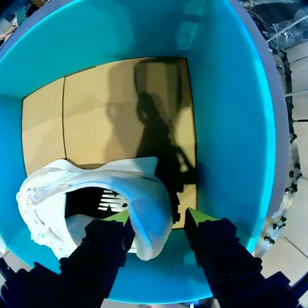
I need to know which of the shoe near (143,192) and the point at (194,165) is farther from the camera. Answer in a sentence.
Comparing the point at (194,165) and the shoe near (143,192), the more distant object is the point at (194,165).
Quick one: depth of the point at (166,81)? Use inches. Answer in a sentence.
The distance from the camera to the point at (166,81) is 7.0 in.
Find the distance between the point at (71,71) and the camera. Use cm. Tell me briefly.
The point at (71,71) sits 16.8 cm from the camera.
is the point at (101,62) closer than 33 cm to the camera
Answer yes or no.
Yes.
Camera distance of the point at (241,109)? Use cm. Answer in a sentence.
The camera is separated from the point at (241,109) by 7.3 cm.
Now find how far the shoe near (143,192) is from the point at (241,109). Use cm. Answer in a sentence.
Going straight from the point at (241,109) to the shoe near (143,192) covers 9.3 cm.
